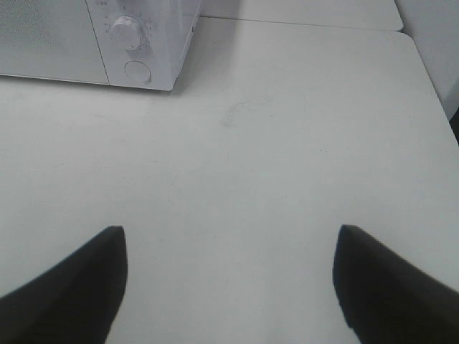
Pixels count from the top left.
> Pulling the round white knob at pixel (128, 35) toward the side edge of the photo it's farthest from: right or left?
Right
> Once the photo is flipped top to bottom, which side of the frame holds the round button at pixel (138, 72), left or right?
Left
